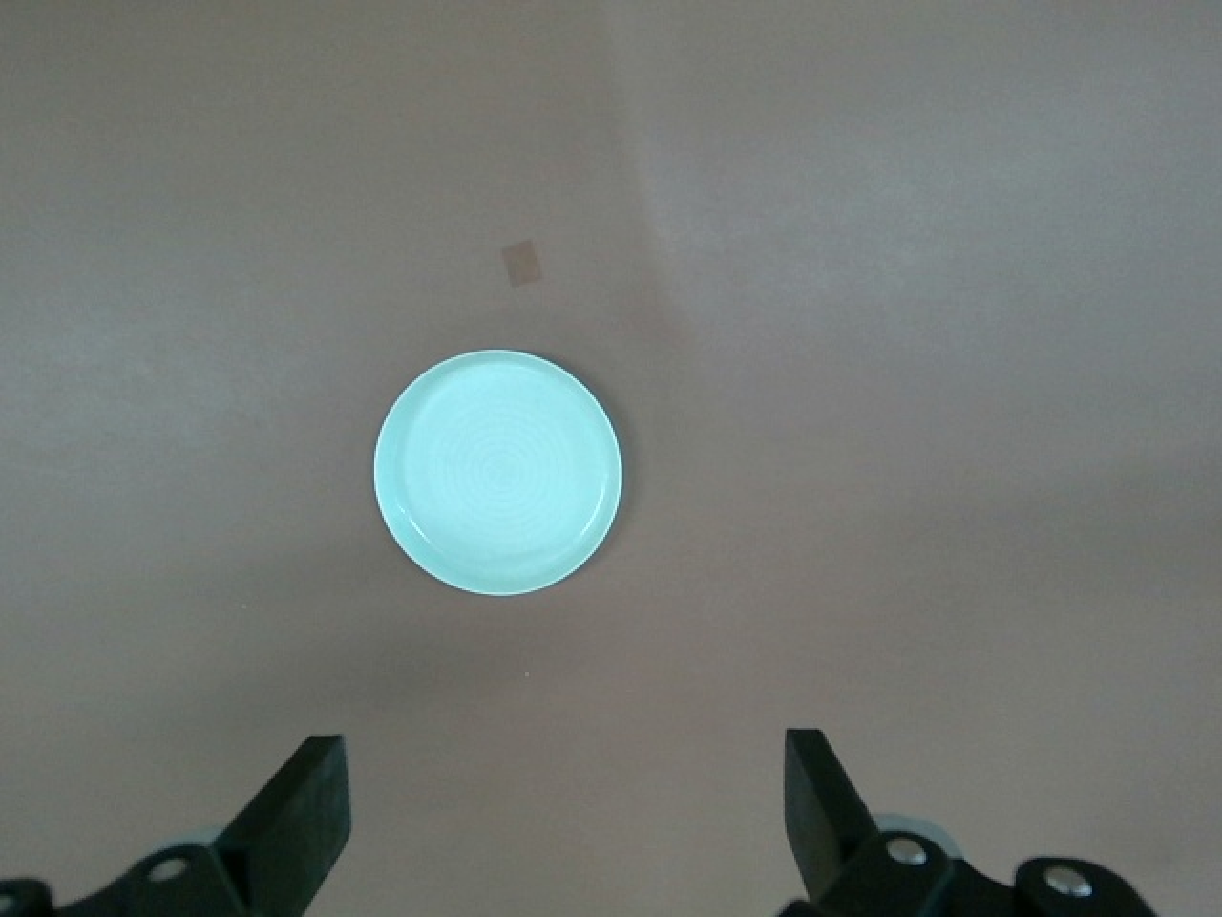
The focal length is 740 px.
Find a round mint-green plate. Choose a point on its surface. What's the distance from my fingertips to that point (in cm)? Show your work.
Where the fingertips would meet: pixel (570, 746), depth ~ 16.4 cm
Round mint-green plate: pixel (499, 472), depth ~ 56.5 cm
Ahead = object depth - fingertip depth = 56.5 - 16.4 = 40.1 cm
Right of the fingertips ~ -7.9 cm
Down from the fingertips ~ -5.8 cm
Total distance = sqrt(ahead**2 + right**2 + down**2) = sqrt(40.1**2 + (-7.9)**2 + (-5.8)**2) = 41.3 cm
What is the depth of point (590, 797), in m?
0.60
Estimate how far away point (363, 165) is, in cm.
53.5
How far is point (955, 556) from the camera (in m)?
0.58
